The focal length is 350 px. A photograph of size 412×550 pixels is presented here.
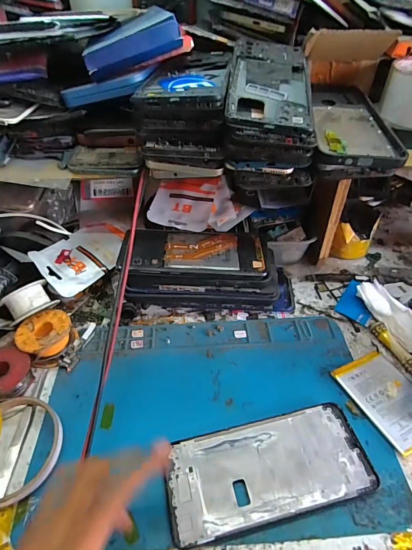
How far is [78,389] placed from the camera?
1.087 feet

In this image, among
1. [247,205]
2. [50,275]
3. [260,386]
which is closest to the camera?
[260,386]

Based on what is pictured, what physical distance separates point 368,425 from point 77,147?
0.39 meters

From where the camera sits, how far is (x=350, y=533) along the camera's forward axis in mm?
248

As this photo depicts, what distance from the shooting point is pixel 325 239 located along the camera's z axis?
0.43m

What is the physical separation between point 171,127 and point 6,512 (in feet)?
1.07

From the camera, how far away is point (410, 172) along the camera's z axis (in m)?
0.58

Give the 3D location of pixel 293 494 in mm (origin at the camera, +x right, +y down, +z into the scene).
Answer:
(66, 165, 260)

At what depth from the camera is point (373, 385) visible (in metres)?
0.33

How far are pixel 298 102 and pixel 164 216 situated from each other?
0.19m

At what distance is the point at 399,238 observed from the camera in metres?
0.50

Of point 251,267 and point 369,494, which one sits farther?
point 251,267

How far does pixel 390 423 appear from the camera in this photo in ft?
0.99

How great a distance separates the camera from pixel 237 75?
1.048ft

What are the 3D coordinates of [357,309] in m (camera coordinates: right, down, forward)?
(0.175, 0.040, 0.399)

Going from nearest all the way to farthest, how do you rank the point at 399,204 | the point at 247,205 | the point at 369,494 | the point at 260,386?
1. the point at 369,494
2. the point at 260,386
3. the point at 247,205
4. the point at 399,204

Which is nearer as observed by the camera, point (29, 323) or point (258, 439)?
point (258, 439)

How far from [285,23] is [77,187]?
1.052 ft

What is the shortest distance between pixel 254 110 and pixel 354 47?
148 mm

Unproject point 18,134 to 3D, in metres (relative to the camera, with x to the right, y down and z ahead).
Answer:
(-0.200, -0.150, 0.370)

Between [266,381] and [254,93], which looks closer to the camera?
[254,93]

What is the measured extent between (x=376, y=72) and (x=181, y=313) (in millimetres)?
360

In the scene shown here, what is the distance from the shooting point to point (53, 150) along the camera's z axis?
0.37 metres
